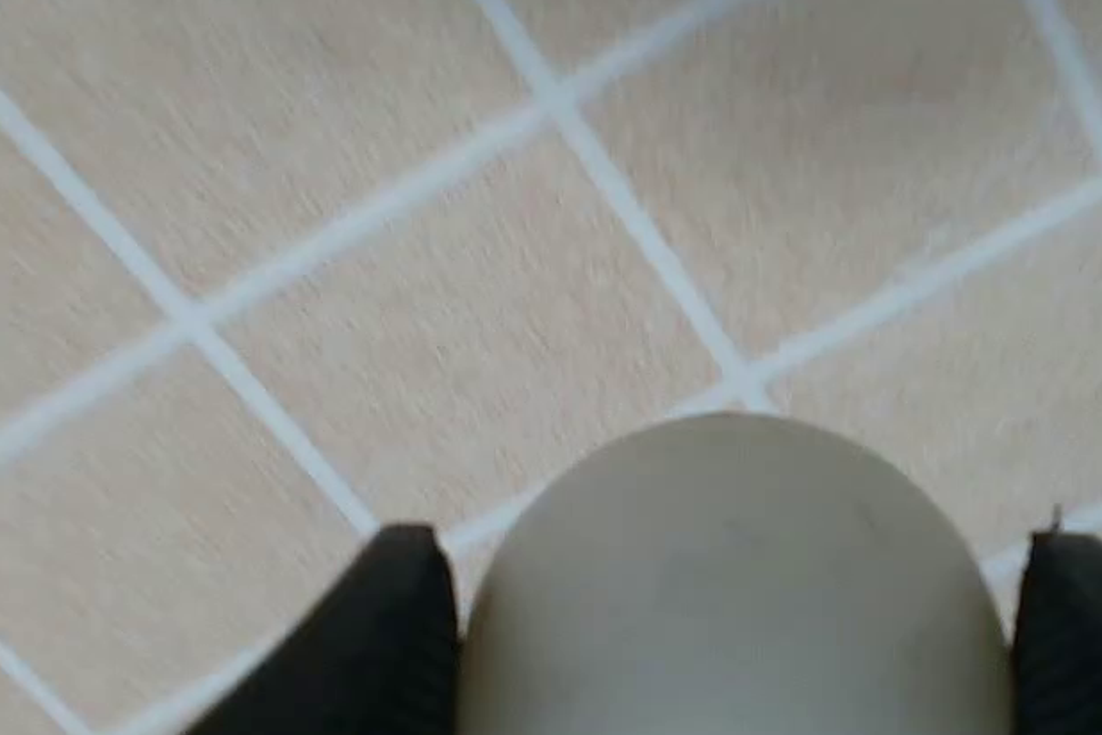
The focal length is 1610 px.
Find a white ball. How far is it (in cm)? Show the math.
Position in the image: (737, 710)
Opposite edges: (466, 644), (1004, 644)
Size in the image = 1004 - 466 = 538 px
True size ~ 3.5 cm
Depth = focal length * true size / size in the image = 1610 * 3.5 / 538 = 10.5 cm
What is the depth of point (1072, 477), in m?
0.185
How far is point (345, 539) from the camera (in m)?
0.183
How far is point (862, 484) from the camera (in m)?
0.108
